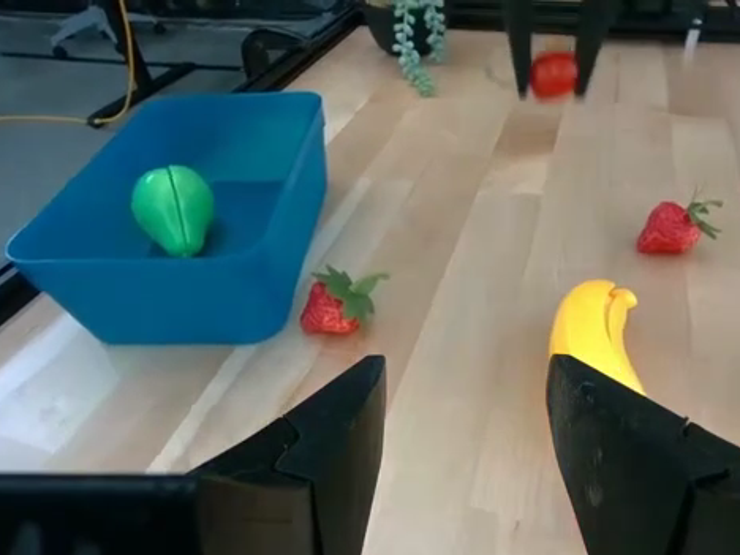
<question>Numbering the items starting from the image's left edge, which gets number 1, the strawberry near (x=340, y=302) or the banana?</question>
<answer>the strawberry</answer>
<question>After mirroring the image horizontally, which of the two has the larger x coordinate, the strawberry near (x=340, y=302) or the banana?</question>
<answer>the strawberry</answer>
